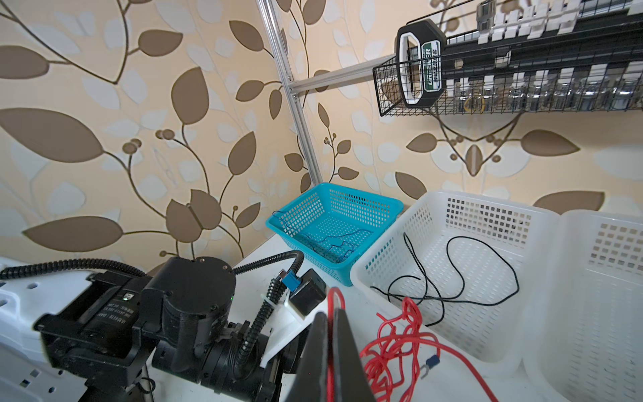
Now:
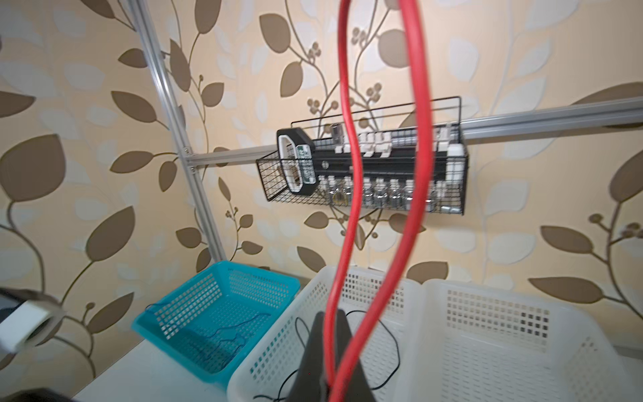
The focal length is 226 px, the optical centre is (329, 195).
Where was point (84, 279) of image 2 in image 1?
[230, 187]
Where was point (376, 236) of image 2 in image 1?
[498, 160]
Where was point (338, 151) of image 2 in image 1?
[482, 40]
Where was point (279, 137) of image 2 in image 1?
[401, 36]
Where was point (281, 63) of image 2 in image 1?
out of view
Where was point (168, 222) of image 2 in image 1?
[278, 147]
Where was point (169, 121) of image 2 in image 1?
[273, 47]
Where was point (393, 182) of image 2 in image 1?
[565, 73]
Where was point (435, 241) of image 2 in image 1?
[591, 165]
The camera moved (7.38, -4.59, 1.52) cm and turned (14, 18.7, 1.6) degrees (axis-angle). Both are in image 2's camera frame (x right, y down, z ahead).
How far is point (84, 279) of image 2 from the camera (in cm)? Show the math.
Same point in image 1: (230, 187)
Lens distortion: small
Corrected for the turn = (230, 187) rotated by (-14, -18.7, -1.6) degrees = (119, 253)
Disparity in x = 119 - 84 = 35 px
Pixels from centre = 119 - 329 = -210 px
Depth = (focal length × move right - pixels from centre × move ahead) / disparity = (226 × 7.38 - (-210) × 1.52) / 35 = (1667.88 - (-319.2)) / 35 = 1987.08 / 35 = 56.8 cm
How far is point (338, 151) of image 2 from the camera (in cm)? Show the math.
Same point in image 1: (482, 40)
Lens distortion: small, but non-square pixels can throw off triangulation
Depth ≈ 38.2 cm
